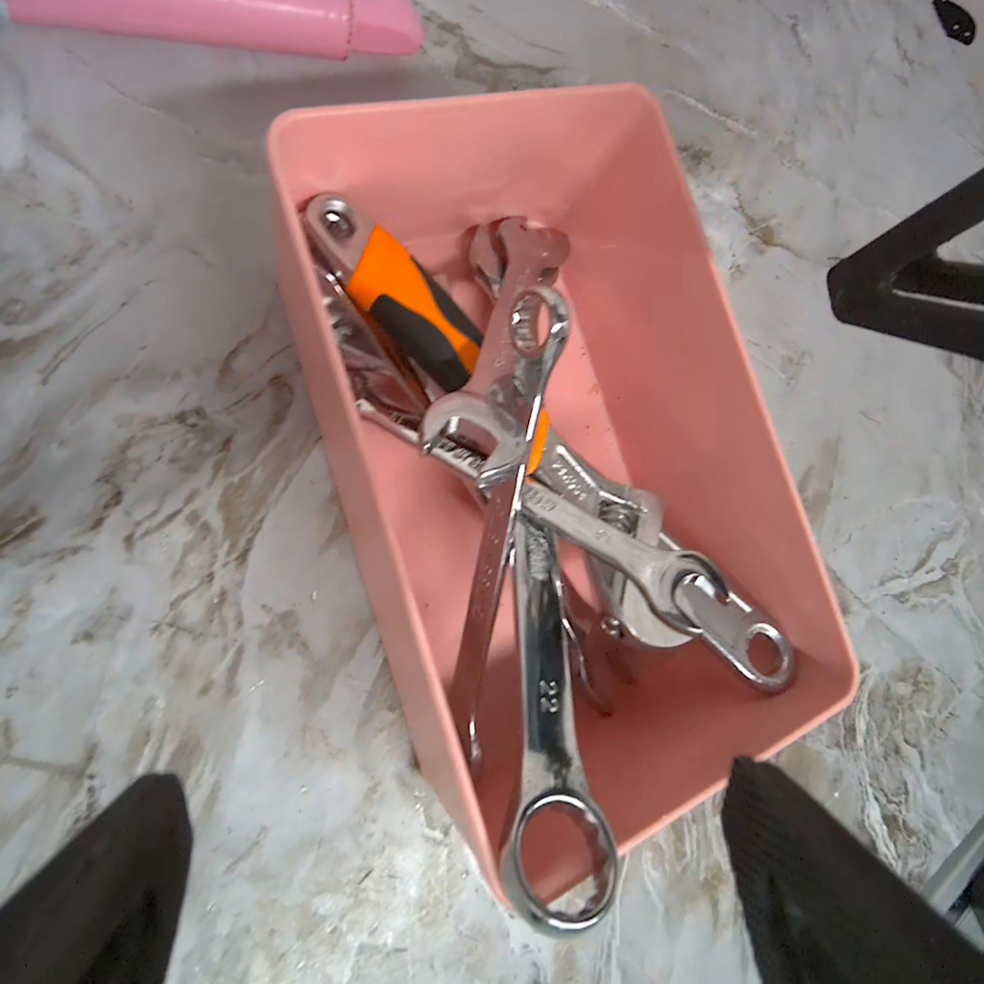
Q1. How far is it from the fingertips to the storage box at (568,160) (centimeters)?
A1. ~24.1 centimetres

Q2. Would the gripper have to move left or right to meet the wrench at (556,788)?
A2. Right

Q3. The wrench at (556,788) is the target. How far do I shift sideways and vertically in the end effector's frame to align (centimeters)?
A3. 2.8 centimetres to the right / 8.1 centimetres down

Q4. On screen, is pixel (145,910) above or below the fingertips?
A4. Below

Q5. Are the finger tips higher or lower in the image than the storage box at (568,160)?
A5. Lower

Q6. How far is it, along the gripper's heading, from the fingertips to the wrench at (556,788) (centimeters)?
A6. ~6.0 centimetres

